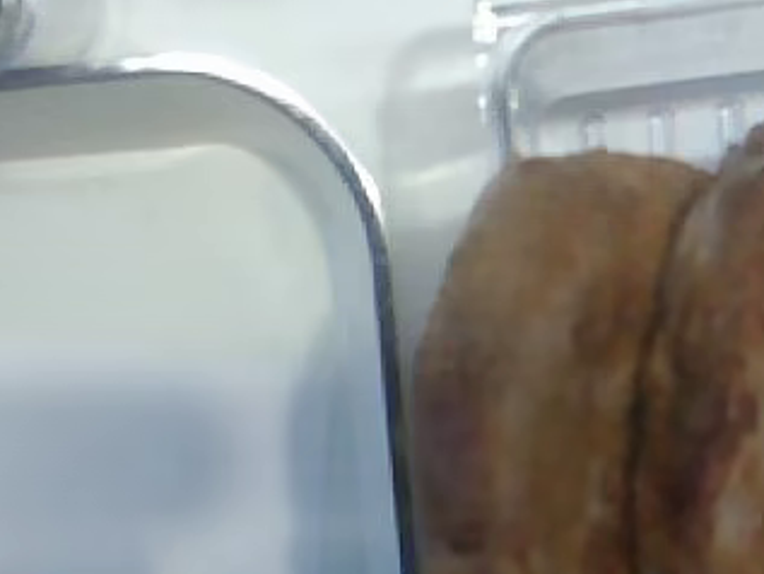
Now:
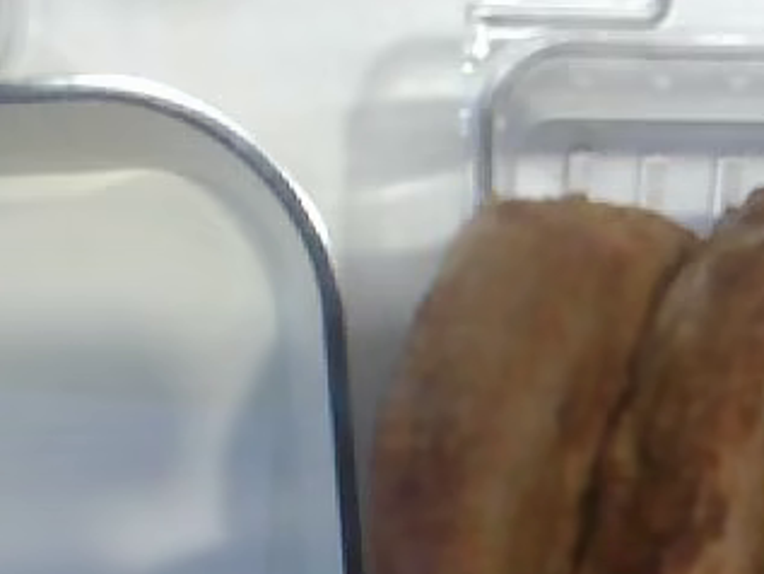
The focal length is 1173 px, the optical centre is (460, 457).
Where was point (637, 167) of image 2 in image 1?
[649, 121]
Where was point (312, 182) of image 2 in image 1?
[359, 152]
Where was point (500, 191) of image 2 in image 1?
[521, 152]
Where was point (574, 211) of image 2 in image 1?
[590, 160]
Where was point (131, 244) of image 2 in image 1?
[198, 214]
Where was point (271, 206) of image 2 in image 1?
[322, 175]
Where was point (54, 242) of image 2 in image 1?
[129, 214]
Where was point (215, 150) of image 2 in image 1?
[271, 125]
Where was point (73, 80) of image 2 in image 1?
[151, 61]
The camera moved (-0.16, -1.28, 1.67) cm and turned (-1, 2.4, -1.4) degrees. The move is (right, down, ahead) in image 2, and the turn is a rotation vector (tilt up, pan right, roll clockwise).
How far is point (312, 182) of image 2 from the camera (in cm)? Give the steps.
In image 1: (359, 152)
Lens distortion: small
Corrected for the turn = (359, 152) rotated by (1, -2.4, 1.4) degrees = (317, 126)
Disparity in y = 126 - 182 = -56 px
Pixels from centre = 126 - 457 = -331 px
Depth = (focal length × move down - pixels from centre × move ahead) / disparity = (1173 × (-1.28) - (-331) × 1.67) / (-56) = (-1501.44 - (-552.77)) / (-56) = -948.67 / (-56) = 16.9 cm
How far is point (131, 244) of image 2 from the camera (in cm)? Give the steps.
In image 1: (198, 214)
Lens distortion: small
Corrected for the turn = (198, 214) rotated by (1, -2.4, 1.4) degrees = (151, 183)
Disparity in y = 183 - 244 = -61 px
Pixels from centre = 183 - 457 = -274 px
Depth = (focal length × move down - pixels from centre × move ahead) / disparity = (1173 × (-1.28) - (-274) × 1.67) / (-61) = (-1501.44 - (-457.58)) / (-61) = -1043.86 / (-61) = 17.1 cm
